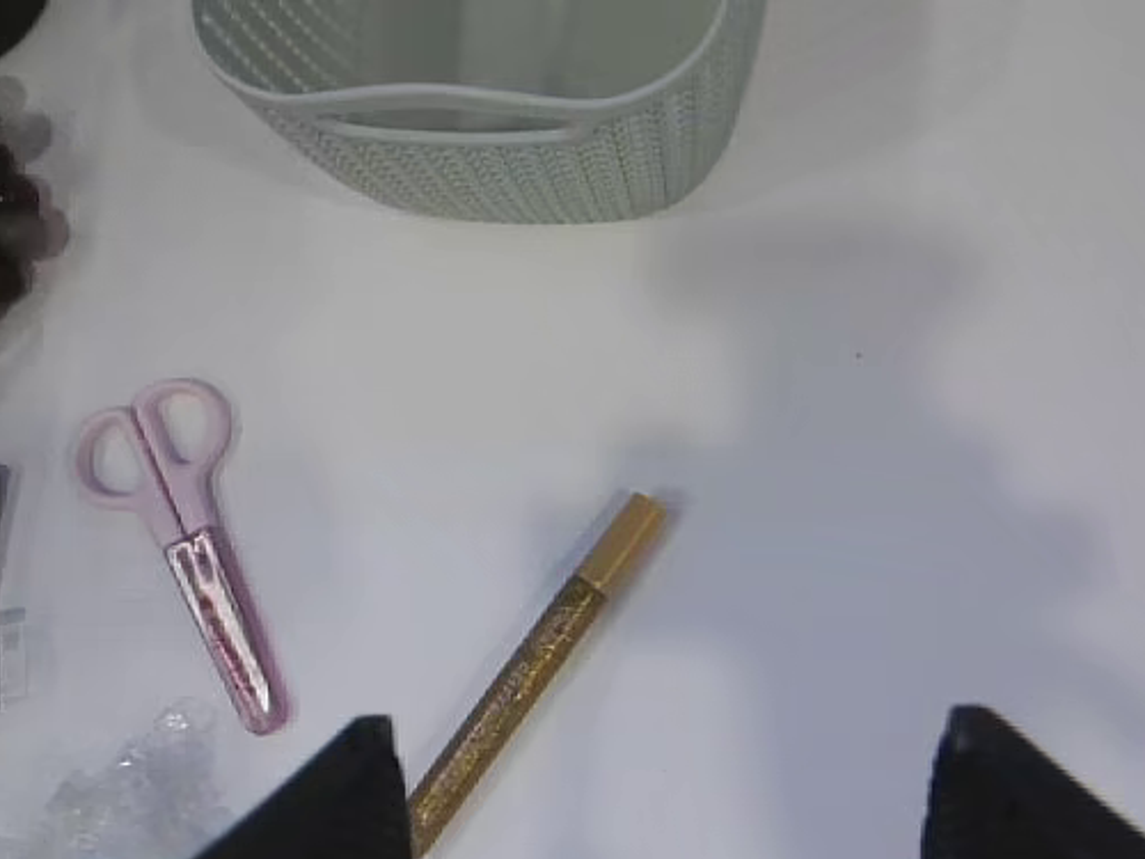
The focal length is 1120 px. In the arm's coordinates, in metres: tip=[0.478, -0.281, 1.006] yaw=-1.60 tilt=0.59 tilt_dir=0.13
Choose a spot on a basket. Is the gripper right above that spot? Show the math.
Basket: at (566, 113)
Spot straight below the gripper: (726, 701)
Error right in the image ≈ -0.036 m
Error up in the image ≈ 0.149 m
Image right, in the arm's axes = (cos(yaw), sin(yaw)) = (cos(-1.60), sin(-1.60)) = (-0.029, -1.000)
Image up, in the arm's axes = (-sin(yaw), cos(yaw)) = (1.000, -0.029)
Move = error right × image right + error up × image up = -0.036 × (-0.029, -1.000) + 0.149 × (1.000, -0.029) = (0.150, 0.032) m
New position = tip + move = (0.478, -0.281) + (0.150, 0.032) = (0.628, -0.249) m
Distance to move = √(0.150² + 0.032²) = 0.153 m
Lined up (within 0.02 m)? 0.153 ≥ 0.02, so no
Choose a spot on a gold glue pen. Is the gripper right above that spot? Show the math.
Gold glue pen: at (633, 532)
Spot straight below the gripper: (726, 701)
Error right in the image ≈ -0.028 m
Error up in the image ≈ 0.051 m
Image right, in the arm's axes = (cos(yaw), sin(yaw)) = (cos(-1.60), sin(-1.60)) = (-0.029, -1.000)
Image up, in the arm's axes = (-sin(yaw), cos(yaw)) = (1.000, -0.029)
Move = error right × image right + error up × image up = -0.028 × (-0.029, -1.000) + 0.051 × (1.000, -0.029) = (0.052, 0.027) m
New position = tip + move = (0.478, -0.281) + (0.052, 0.027) = (0.530, -0.254) m
Distance to move = √(0.052² + 0.027²) = 0.059 m
Lined up (within 0.02 m)? 0.059 ≥ 0.02, so no
